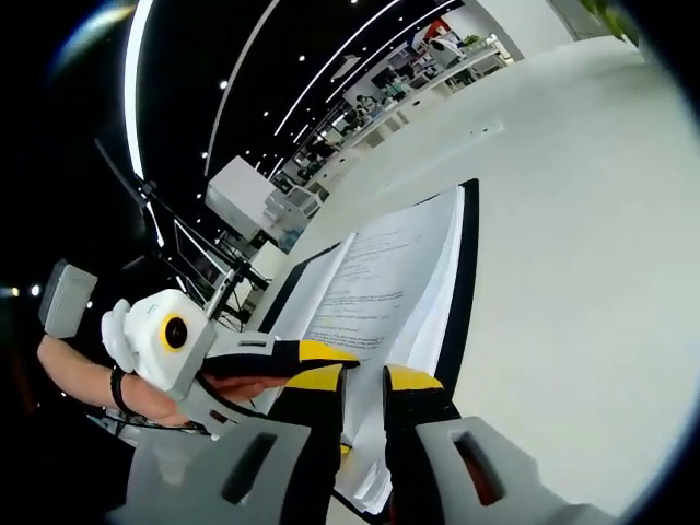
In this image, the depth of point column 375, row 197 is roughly 18.0 in.
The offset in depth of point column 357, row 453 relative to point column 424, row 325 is -1.6 in.
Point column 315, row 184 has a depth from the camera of 127.8 in.
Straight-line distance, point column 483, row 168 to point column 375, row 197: 10.2 in.
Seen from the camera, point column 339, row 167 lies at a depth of 105.0 in.
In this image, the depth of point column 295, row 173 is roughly 201.3 in.
